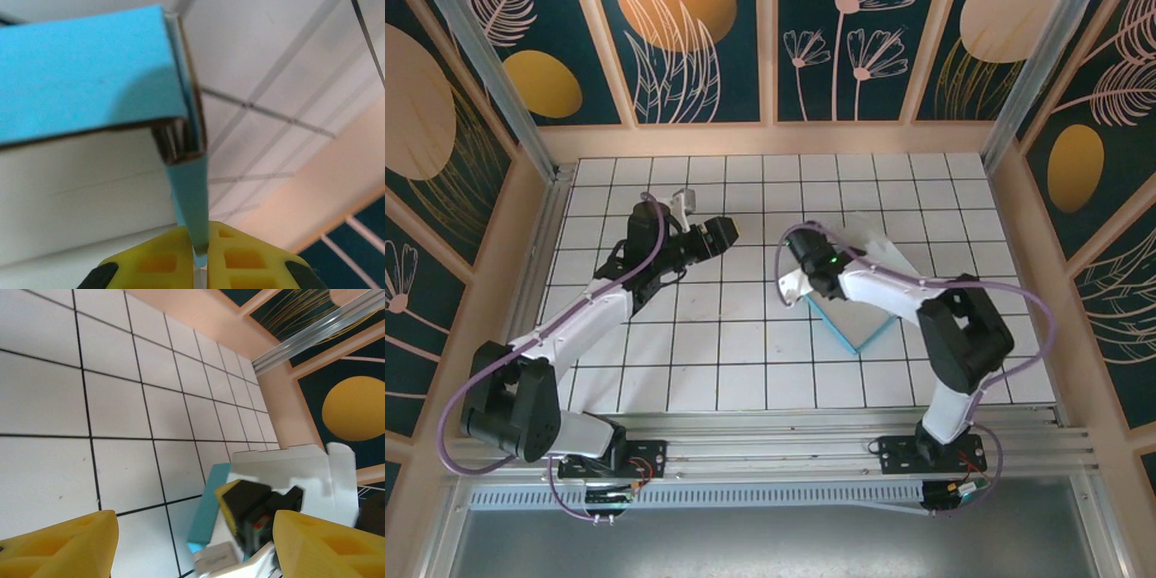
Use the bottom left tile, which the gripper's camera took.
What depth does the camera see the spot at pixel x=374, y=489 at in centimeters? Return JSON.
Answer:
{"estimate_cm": 61.1}
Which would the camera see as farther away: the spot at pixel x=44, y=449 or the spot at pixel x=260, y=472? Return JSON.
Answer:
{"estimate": "spot at pixel x=260, y=472"}
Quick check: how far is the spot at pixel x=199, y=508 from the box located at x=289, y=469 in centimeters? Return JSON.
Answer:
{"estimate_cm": 14.5}
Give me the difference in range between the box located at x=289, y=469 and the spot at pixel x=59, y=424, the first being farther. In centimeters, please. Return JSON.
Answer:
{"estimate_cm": 7.1}
